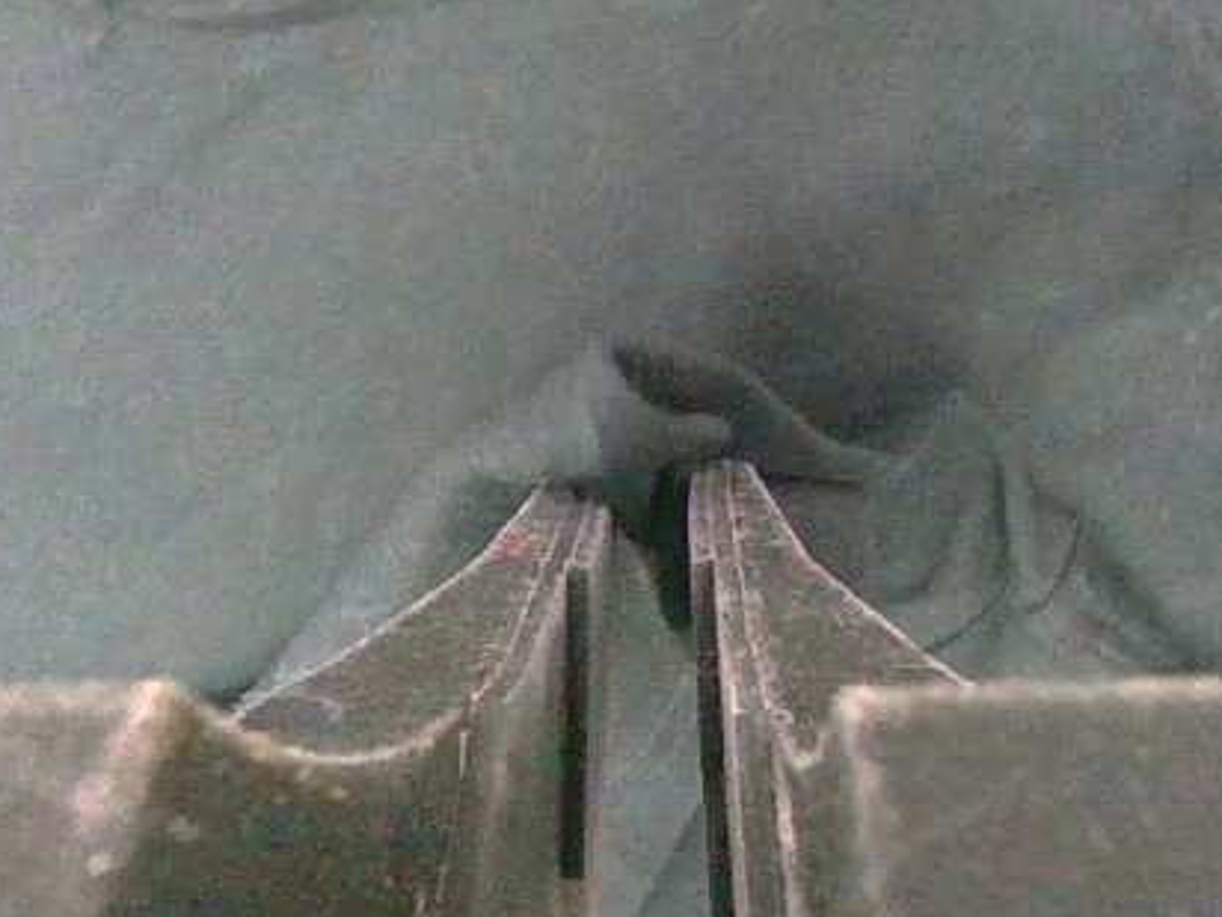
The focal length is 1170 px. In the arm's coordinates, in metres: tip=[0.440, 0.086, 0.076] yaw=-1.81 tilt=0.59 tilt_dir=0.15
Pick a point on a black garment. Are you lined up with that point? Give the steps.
Black garment: pixel (363, 78)
Where the gripper would land: (674, 463)
Gap right in the image ≈ -0.069 m
Gap up in the image ≈ 0.045 m
Image right, in the arm's axes = (cos(yaw), sin(yaw)) = (cos(-1.81), sin(-1.81)) = (-0.237, -0.972)
Image up, in the arm's axes = (-sin(yaw), cos(yaw)) = (0.972, -0.237)
Move = gap right × image right + gap up × image up = -0.069 × (-0.237, -0.972) + 0.045 × (0.972, -0.237) = (0.060, 0.056) m
New position = tip + move = (0.440, 0.086) + (0.060, 0.056) = (0.500, 0.142) m
Distance to move = √(0.060² + 0.056²) = 0.082 m
Lined up (within 0.02 m)? 0.082 ≥ 0.02, so no
